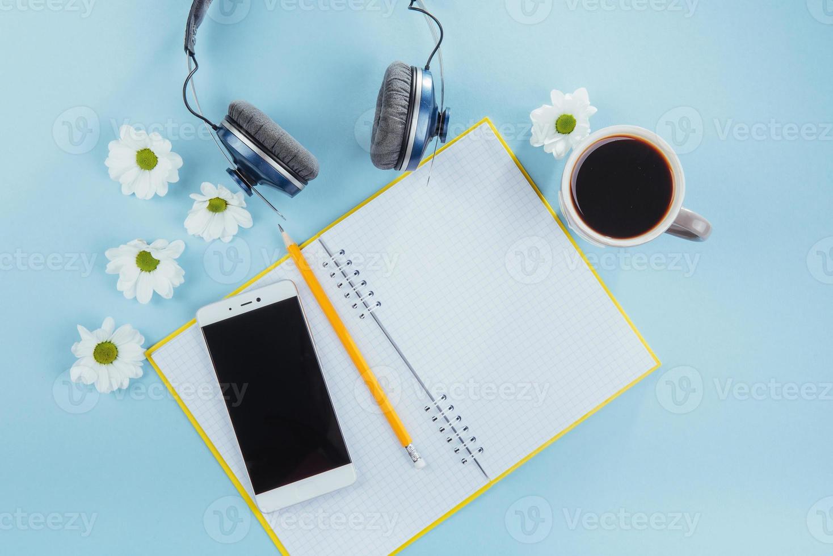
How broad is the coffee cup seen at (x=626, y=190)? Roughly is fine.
0.08 m
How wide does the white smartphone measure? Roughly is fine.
0.07 m
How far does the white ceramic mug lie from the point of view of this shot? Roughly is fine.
0.40 m
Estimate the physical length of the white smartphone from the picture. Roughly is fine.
0.15 m
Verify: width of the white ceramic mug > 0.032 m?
yes
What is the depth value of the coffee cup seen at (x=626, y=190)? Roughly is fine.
0.41 m
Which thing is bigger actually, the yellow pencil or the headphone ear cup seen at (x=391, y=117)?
the yellow pencil
